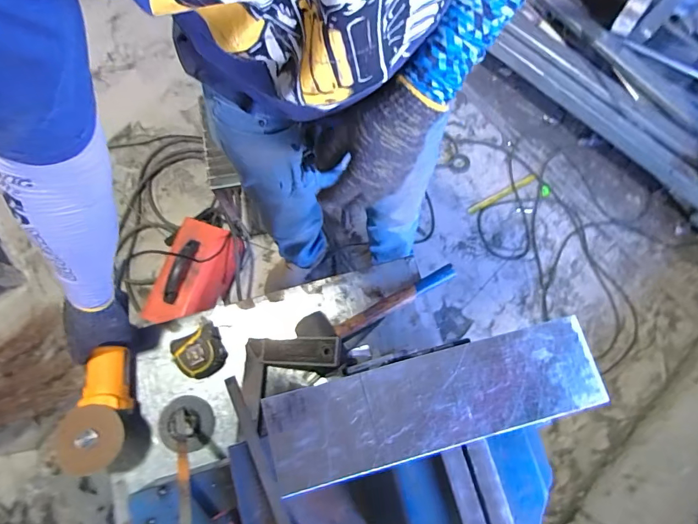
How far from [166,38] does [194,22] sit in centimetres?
134.9

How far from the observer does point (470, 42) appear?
380 mm

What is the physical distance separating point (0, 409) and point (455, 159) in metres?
1.638

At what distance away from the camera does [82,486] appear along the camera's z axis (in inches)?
40.30

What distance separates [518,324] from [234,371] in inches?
36.37

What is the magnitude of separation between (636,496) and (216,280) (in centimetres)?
123.4

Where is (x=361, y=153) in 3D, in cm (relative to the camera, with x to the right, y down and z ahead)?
(1.2, -11.2, 43.0)

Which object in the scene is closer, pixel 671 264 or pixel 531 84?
pixel 671 264

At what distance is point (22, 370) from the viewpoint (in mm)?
1128

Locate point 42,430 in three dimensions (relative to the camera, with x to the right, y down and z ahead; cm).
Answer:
(-91.0, 50.3, 110.0)

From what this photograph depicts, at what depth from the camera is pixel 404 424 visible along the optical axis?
16.34 inches

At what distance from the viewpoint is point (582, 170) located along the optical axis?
1415 mm

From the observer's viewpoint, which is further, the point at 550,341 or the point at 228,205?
the point at 228,205

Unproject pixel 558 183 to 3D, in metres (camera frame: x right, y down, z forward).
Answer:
(0.701, -0.255, 1.393)

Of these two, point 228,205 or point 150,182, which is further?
point 150,182

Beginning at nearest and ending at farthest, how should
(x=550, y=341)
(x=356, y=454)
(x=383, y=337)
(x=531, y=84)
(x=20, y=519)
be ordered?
1. (x=356, y=454)
2. (x=550, y=341)
3. (x=383, y=337)
4. (x=20, y=519)
5. (x=531, y=84)

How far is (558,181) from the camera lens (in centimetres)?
139.6

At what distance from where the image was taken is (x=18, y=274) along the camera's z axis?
1.227 metres

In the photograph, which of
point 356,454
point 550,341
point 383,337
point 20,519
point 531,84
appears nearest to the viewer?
point 356,454

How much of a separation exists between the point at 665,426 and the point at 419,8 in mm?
1278

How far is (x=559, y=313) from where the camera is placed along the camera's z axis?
1264 mm

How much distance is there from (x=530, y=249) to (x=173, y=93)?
1346 mm

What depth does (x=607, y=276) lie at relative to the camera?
4.279ft
